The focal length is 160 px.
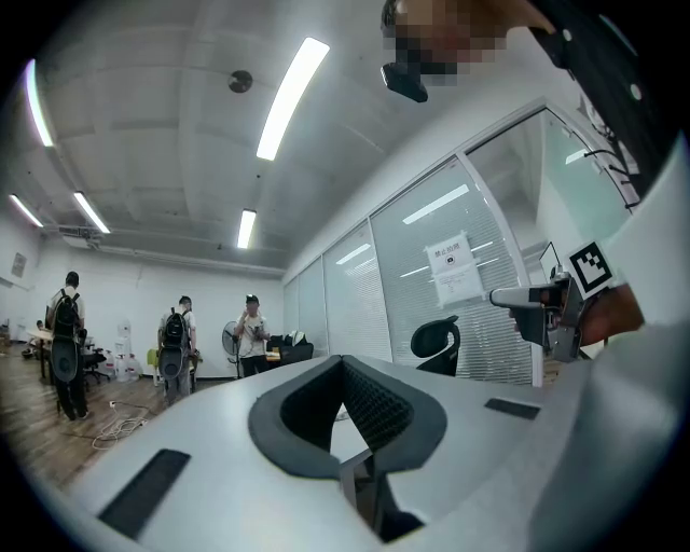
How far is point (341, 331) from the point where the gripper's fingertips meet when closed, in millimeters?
2057

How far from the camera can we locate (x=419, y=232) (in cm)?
129.2

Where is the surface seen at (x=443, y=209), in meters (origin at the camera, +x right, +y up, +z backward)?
(0.805, 0.511, -1.124)

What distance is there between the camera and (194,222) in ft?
9.794

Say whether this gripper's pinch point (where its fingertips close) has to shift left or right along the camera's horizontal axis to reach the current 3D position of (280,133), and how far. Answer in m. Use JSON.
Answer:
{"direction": "left", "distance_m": 0.569}

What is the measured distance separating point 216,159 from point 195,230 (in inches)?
87.55

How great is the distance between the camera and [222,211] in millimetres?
2956

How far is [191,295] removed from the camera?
3.028 m

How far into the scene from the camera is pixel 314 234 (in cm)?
299.9

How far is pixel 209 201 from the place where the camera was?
8.553 feet

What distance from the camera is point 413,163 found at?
1362mm

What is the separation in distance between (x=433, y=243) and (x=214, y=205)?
3.915 m

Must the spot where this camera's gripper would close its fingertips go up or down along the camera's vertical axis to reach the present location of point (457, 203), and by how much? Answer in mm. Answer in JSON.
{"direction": "up", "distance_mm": 594}

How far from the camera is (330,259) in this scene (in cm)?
246.5

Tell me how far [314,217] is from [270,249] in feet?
6.225

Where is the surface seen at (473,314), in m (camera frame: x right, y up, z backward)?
(0.873, -0.269, -0.894)

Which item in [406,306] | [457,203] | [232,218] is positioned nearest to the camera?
[457,203]

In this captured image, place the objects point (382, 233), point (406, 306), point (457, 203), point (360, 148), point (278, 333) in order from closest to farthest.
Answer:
1. point (457, 203)
2. point (406, 306)
3. point (382, 233)
4. point (360, 148)
5. point (278, 333)

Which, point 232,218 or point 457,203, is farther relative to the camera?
point 232,218

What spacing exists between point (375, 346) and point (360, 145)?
2689mm

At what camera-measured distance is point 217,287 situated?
11.359 ft

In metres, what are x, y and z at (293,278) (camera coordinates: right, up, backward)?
(-1.128, -0.112, -3.696)

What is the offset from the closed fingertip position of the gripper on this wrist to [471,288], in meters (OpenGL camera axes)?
(0.861, -0.044, -0.815)

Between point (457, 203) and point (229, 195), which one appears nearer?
point (457, 203)

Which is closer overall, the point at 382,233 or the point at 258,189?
the point at 382,233

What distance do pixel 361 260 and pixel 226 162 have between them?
267.9 centimetres

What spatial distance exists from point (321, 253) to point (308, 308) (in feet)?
3.418
